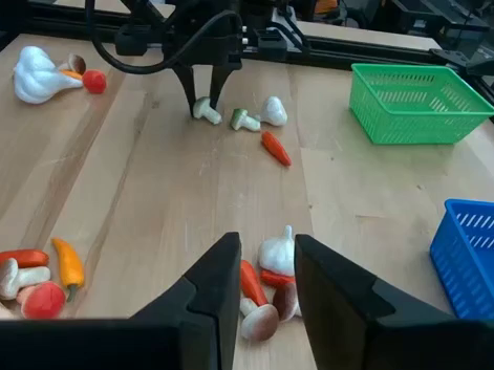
If detections are sorted by top-left-origin y in ascending order, which comes first, the garlic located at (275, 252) or the orange carrot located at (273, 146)? The orange carrot.
If the image is read out row by row starting from the top, is the orange carrot reached after the garlic? No.
